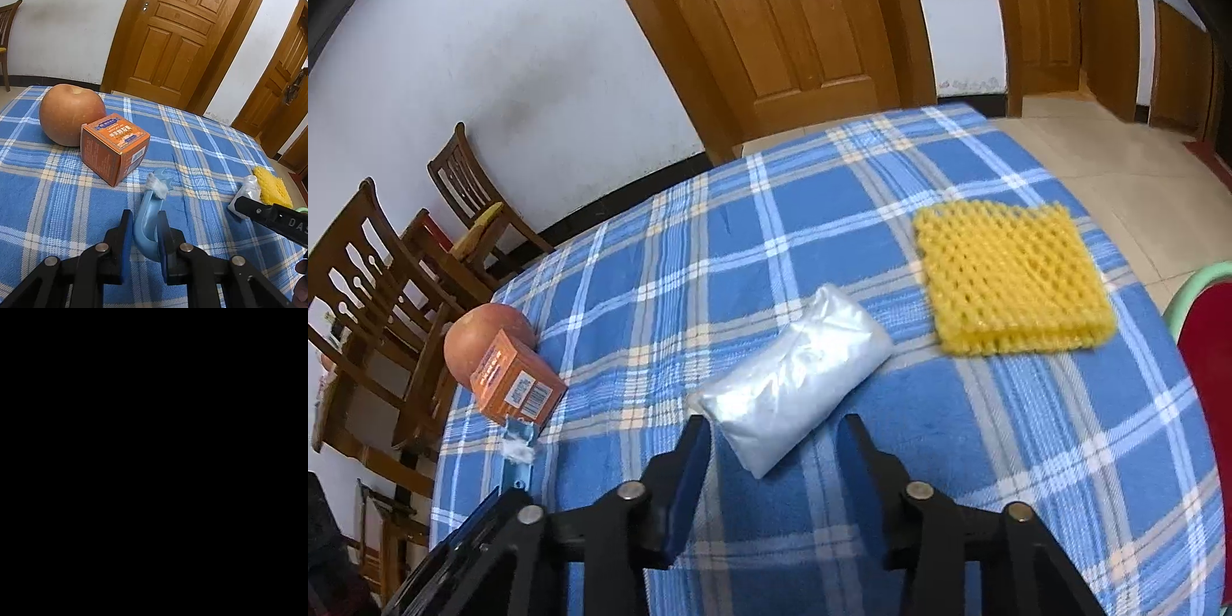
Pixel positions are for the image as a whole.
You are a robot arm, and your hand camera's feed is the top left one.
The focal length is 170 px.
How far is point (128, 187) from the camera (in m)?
0.166
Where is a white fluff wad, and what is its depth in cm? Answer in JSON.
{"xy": [157, 186], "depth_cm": 12.7}
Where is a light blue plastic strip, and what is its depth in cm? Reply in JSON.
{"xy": [145, 223], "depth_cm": 11.8}
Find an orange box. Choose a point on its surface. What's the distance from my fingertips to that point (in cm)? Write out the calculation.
Where the fingertips would meet: at (146, 216), depth: about 13.1 cm
Orange box: at (115, 147), depth: about 13.2 cm
Forward = object depth - fingertip depth = 13.2 - 13.1 = 0.1 cm
Right of the fingertips: about -2.4 cm
Down from the fingertips: about -5.4 cm
Distance = sqrt(forward^2 + right^2 + down^2) = sqrt(0.1^2 + (-2.4)^2 + (-5.4)^2) = 5.9 cm
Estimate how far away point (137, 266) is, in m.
0.118
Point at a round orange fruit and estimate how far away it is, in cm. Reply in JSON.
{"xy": [71, 117], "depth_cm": 14.0}
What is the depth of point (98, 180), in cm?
16.0
